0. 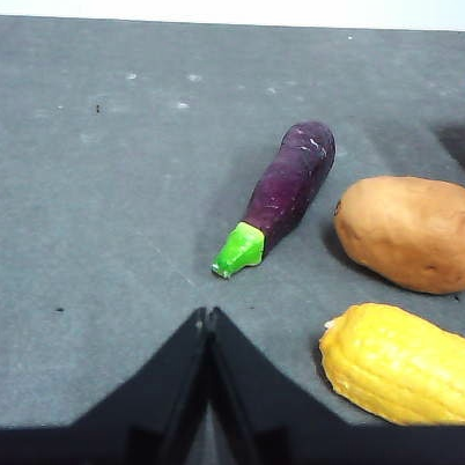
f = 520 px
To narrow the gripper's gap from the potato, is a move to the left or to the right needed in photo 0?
right

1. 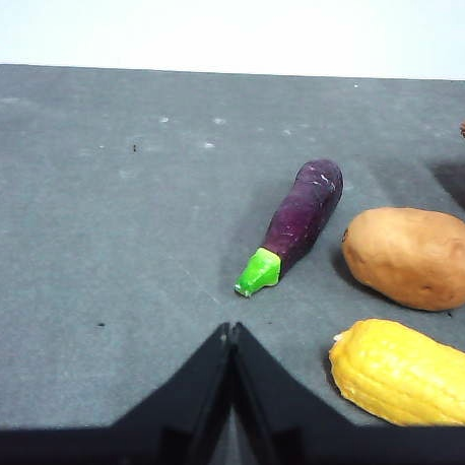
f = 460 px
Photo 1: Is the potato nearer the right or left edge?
right

